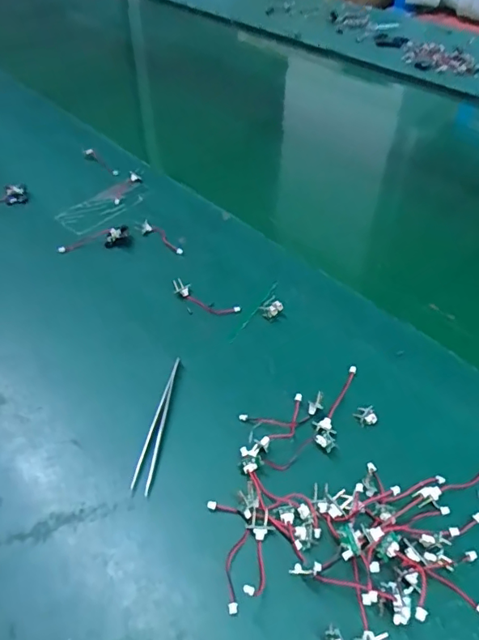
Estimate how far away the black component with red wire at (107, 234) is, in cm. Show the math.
Edge pixels: (57, 250), (130, 233)
Actual span ≈ 7.0 cm
Span in pixels = sqrt((130 - 57)^2 + (250 - 233)^2) = 75 px
Focal length ≈ 500 px
Depth = focal length * actual span / span in pixels = 500 * 7.0 / 75 = 46.7 cm
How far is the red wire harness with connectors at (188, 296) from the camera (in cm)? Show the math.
Edge pixels: (172, 281), (240, 312)
Actual span ≈ 6.2 cm
Span in pixels = sqrt((240 - 172)^2 + (312 - 281)^2) = 75 px
Depth = focal length * actual span / span in pixels = 500 * 6.2 / 75 = 41.3 cm
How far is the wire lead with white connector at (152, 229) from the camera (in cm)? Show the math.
Edge pixels: (140, 225), (183, 253)
Actual span ≈ 4.9 cm
Span in pixels = sqrt((183 - 140)^2 + (253 - 225)^2) = 51 px
Depth = focal length * actual span / span in pixels = 500 * 4.9 / 51 = 48.0 cm
